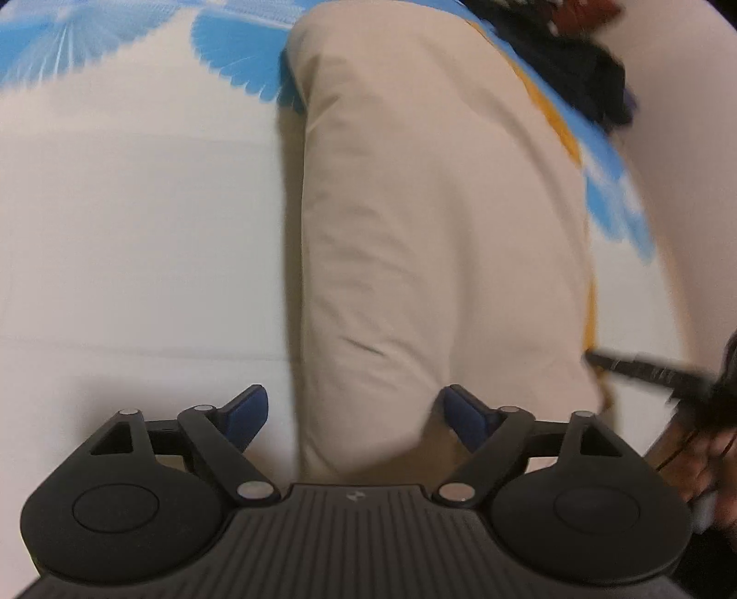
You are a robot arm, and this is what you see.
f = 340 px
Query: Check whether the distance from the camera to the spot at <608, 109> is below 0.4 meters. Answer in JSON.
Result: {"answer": false}
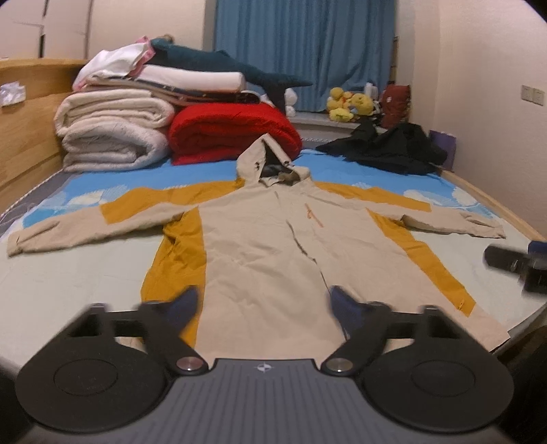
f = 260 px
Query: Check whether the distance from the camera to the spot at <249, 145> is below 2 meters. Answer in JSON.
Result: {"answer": true}
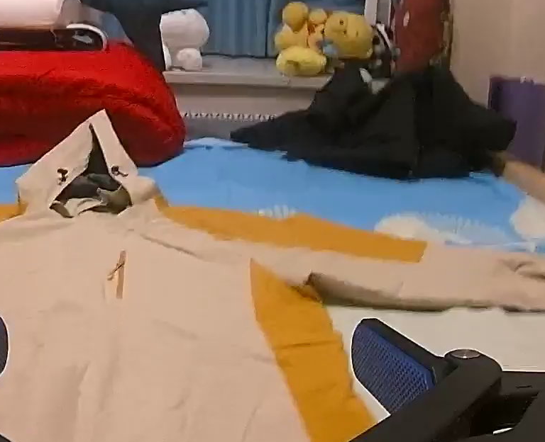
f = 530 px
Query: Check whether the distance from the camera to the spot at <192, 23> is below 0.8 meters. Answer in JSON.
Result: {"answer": false}
